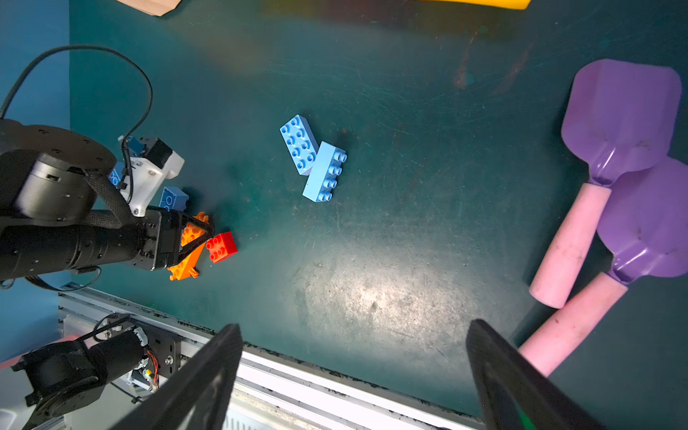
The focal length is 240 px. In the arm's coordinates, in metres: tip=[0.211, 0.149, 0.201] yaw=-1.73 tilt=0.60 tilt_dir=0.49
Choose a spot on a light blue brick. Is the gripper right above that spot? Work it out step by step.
Light blue brick: pixel (326, 171)
Where the gripper would land: (406, 247)
Offset right in the picture: about -0.085 m
Offset up in the picture: about 0.082 m
Picture right, in the arm's axes = (cos(yaw), sin(yaw)) = (cos(-1.73), sin(-1.73)) = (-0.159, -0.987)
Picture up, in the arm's axes = (-sin(yaw), cos(yaw)) = (0.987, -0.159)
Move = offset right * picture right + offset up * picture up = -0.085 * (-0.159, -0.987) + 0.082 * (0.987, -0.159) = (0.094, 0.071) m
Target = tip + move = (0.211, 0.149) + (0.094, 0.071) = (0.305, 0.220) m
Distance to move = sqrt(0.094^2 + 0.071^2) = 0.118 m
Lined up (within 0.02 m)? 0.118 >= 0.02, so no
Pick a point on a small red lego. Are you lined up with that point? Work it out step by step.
Small red lego: pixel (220, 245)
Where the gripper would land: (406, 247)
Offset right in the picture: about -0.264 m
Offset up in the picture: about -0.012 m
Picture right, in the arm's axes = (cos(yaw), sin(yaw)) = (cos(-1.73), sin(-1.73)) = (-0.159, -0.987)
Picture up, in the arm's axes = (-sin(yaw), cos(yaw)) = (0.987, -0.159)
Move = offset right * picture right + offset up * picture up = -0.264 * (-0.159, -0.987) + (-0.012) * (0.987, -0.159) = (0.030, 0.262) m
Target = tip + move = (0.211, 0.149) + (0.030, 0.262) = (0.241, 0.411) m
Distance to move = sqrt(0.030^2 + 0.262^2) = 0.264 m
Lined up (within 0.02 m)? 0.264 >= 0.02, so no
